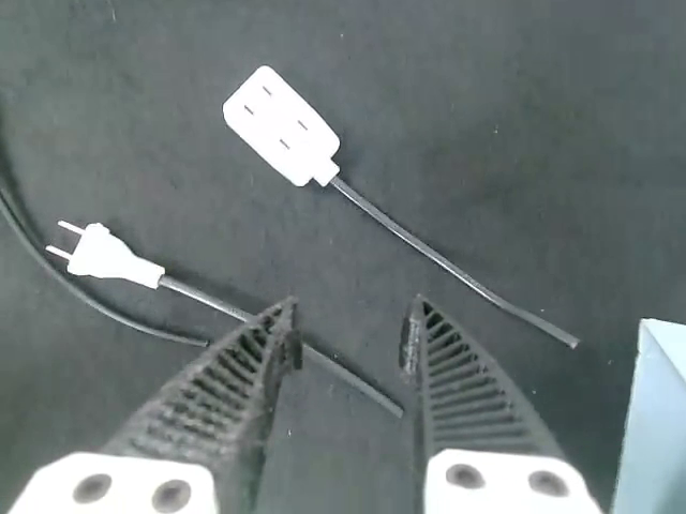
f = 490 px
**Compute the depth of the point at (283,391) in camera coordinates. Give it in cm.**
23.0 centimetres.

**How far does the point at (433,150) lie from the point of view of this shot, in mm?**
239 millimetres.

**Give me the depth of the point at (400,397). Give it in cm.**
23.2 centimetres.

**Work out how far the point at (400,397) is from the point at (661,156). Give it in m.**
0.176 metres.

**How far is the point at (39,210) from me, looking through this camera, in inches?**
9.1 inches.

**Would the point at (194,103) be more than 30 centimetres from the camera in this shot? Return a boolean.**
False

